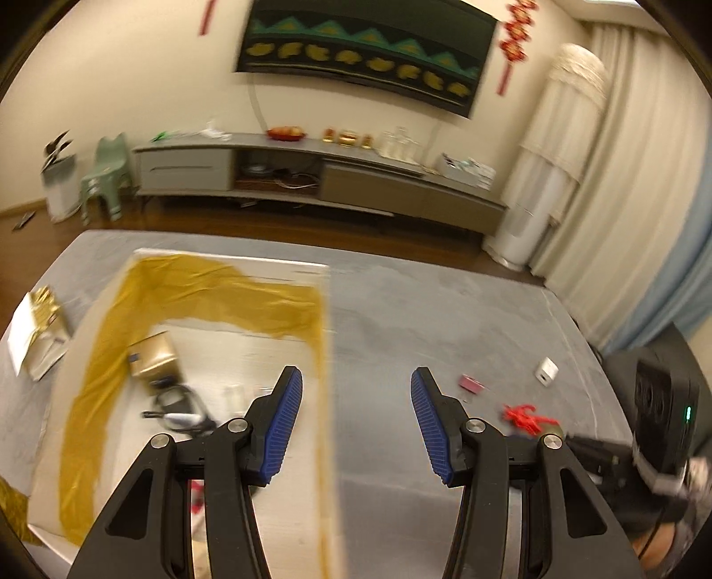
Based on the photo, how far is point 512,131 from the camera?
56.97 inches

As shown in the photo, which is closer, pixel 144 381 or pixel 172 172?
pixel 144 381

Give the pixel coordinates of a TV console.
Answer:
[312, 174]

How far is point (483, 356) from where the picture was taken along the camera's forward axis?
402 mm

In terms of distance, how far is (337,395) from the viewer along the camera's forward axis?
302 mm

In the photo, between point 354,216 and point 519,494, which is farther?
point 354,216

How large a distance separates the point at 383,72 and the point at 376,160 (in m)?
0.552

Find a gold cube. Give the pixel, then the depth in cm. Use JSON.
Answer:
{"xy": [154, 359], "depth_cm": 22.2}

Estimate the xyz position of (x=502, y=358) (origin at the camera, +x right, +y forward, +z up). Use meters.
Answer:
(0.248, 0.408, -0.095)

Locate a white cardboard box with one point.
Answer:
(327, 339)

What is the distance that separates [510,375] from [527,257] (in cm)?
174.6

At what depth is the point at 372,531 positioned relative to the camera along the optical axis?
192mm

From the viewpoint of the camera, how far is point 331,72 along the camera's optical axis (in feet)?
3.584

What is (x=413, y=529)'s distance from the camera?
19.8 centimetres

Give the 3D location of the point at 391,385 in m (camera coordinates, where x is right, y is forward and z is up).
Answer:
(0.045, 0.329, -0.104)

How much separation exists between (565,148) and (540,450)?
1860 millimetres

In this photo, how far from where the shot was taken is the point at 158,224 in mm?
1238

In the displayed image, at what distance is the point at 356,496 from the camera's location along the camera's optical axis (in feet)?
0.717

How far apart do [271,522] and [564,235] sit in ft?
6.933

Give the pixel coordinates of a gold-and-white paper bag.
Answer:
[36, 339]

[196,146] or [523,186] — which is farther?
[523,186]
